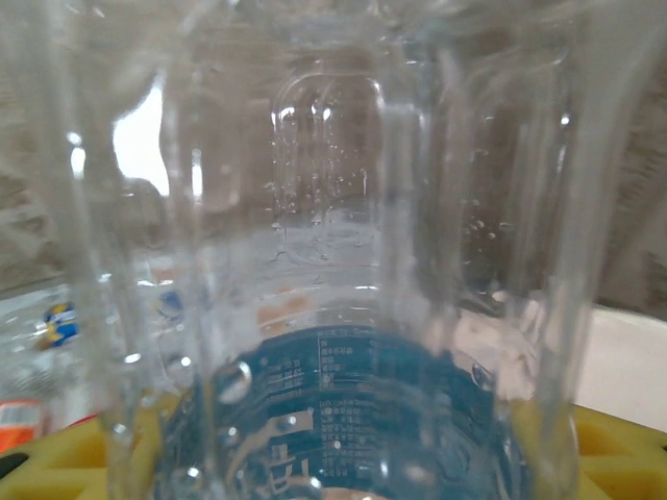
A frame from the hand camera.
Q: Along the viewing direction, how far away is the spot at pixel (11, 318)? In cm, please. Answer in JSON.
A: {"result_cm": 58.5}
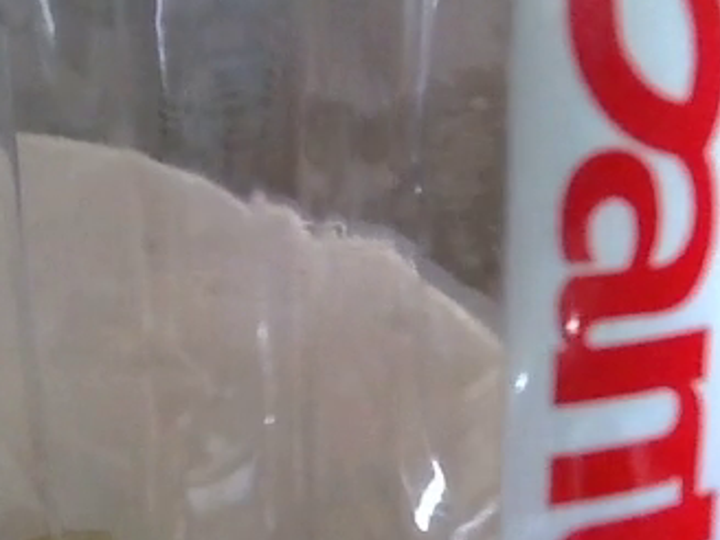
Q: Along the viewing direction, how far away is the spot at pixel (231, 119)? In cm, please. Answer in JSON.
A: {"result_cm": 15.6}
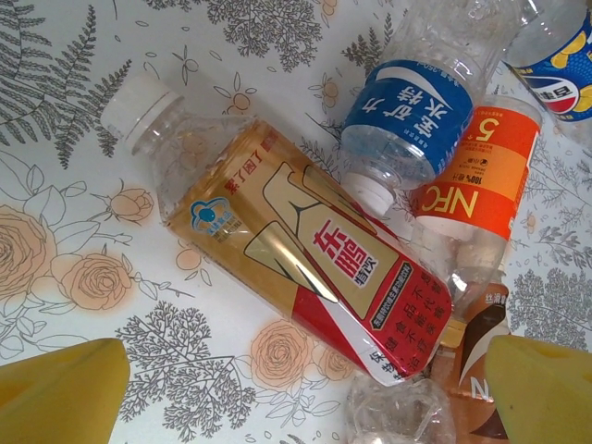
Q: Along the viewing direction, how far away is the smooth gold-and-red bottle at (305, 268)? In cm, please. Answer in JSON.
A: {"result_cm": 14.7}
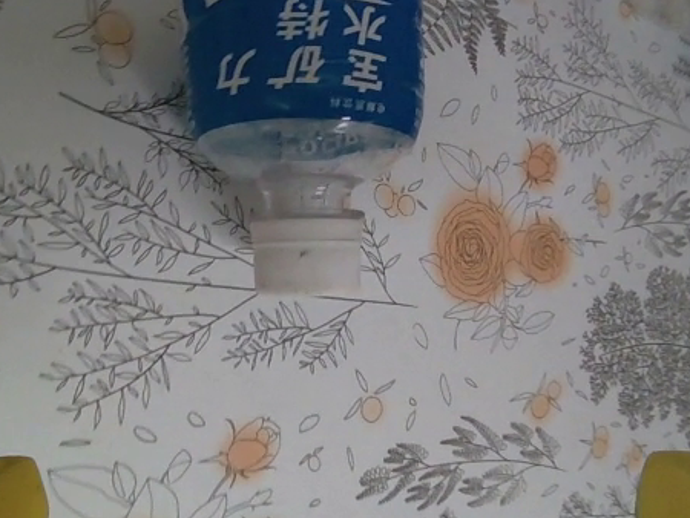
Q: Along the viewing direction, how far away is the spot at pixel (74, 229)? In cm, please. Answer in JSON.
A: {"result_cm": 16.4}
